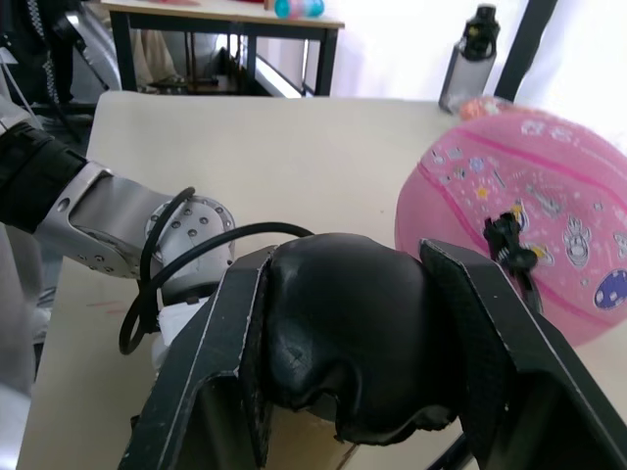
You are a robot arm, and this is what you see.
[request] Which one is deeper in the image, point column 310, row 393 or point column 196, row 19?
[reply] point column 196, row 19
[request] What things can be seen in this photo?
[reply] There is a black gripper holding something black and shiny, a silver robot arm with black cables, a pink rounded item with printed pictures, a bottle, a pale table and another table behind it.
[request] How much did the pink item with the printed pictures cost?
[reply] The photo doesn't show a price, so I can't tell what it cost.
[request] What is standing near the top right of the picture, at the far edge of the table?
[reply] It is a grey bottle with a black lid.
